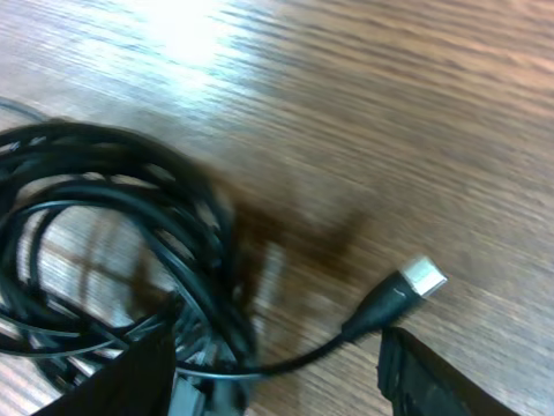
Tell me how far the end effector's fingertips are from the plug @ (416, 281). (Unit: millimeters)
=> 43 millimetres
